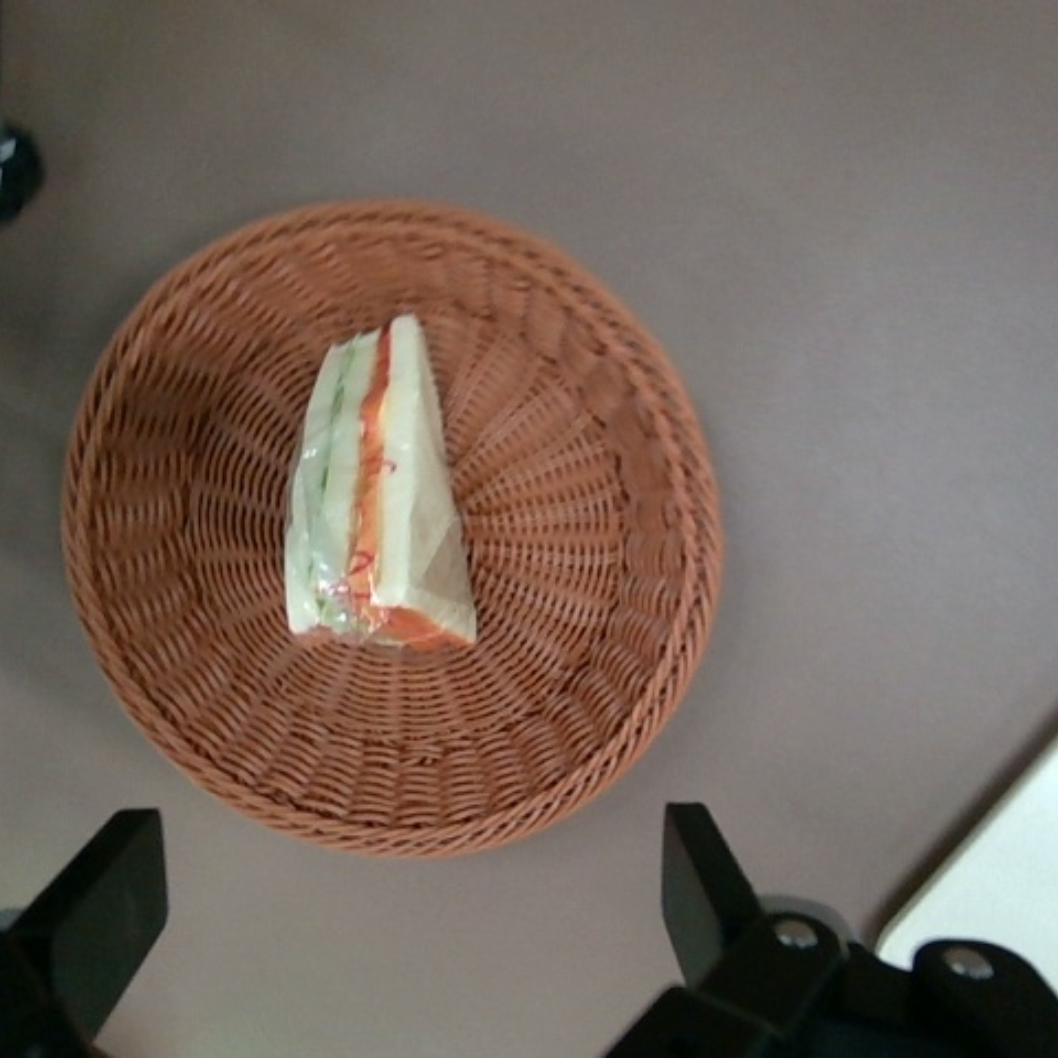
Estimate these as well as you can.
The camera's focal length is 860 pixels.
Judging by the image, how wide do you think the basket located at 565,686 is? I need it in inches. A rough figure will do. Roughly 12 in.
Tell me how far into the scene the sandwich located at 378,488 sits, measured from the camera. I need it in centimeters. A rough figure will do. Roughly 32 cm.
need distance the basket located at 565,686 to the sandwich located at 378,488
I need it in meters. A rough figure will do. Roughly 0.15 m.
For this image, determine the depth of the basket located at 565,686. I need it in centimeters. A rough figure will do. Roughly 42 cm.
